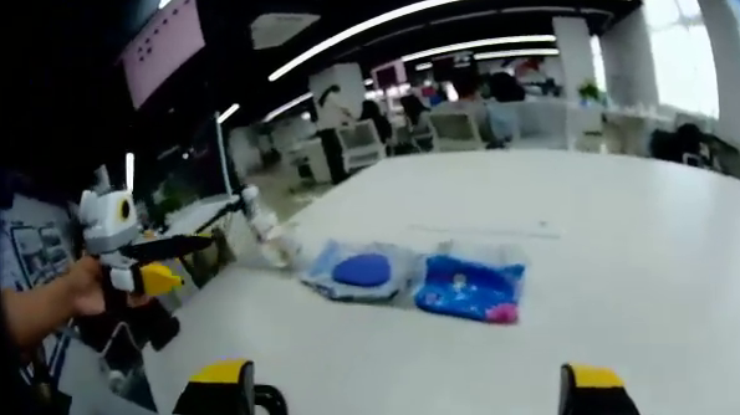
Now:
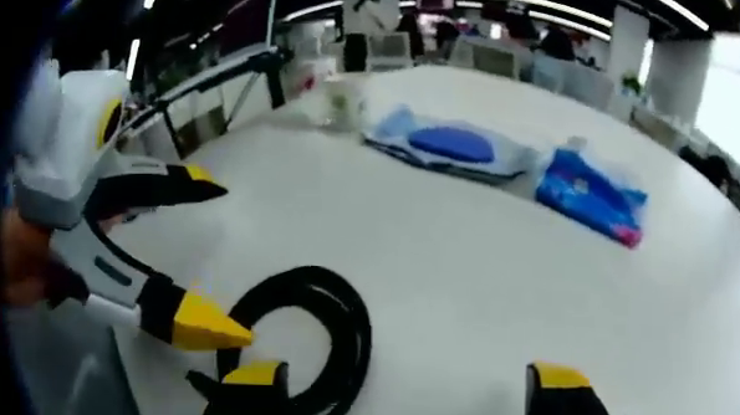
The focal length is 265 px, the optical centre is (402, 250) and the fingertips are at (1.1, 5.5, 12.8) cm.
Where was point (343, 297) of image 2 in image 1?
[277, 398]
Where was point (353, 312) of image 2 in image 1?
[279, 405]
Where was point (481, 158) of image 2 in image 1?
[379, 281]
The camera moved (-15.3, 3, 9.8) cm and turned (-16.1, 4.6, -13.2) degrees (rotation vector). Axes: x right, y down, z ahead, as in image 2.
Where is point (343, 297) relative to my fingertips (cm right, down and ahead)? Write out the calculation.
In image 1: (277, 398)
Lens distortion: too large to triangulate
Estimated depth: about 16.2 cm
Right of the camera: about -3.7 cm
Down from the camera: about 3.0 cm
Offset = (right, down, depth) - fingertips = (-3.7, 3.0, 16.2) - (1.1, 5.5, 12.8) = (-4.8, -2.5, 3.4) cm
Would closing now pinch that exact spot? no
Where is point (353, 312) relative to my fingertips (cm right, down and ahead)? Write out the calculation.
In image 1: (279, 405)
Lens distortion: too large to triangulate
Estimated depth: about 15.4 cm
Right of the camera = (x - centre x) * depth / focal length = (353 - 402) * 15.4 / 265 = -2.8 cm
Down from the camera = (y - centre y) * depth / focal length = (312 - 250) * 15.4 / 265 = 3.6 cm
Offset = (right, down, depth) - fingertips = (-2.8, 3.6, 15.4) - (1.1, 5.5, 12.8) = (-3.9, -1.9, 2.6) cm
Would closing now pinch that exact spot? no
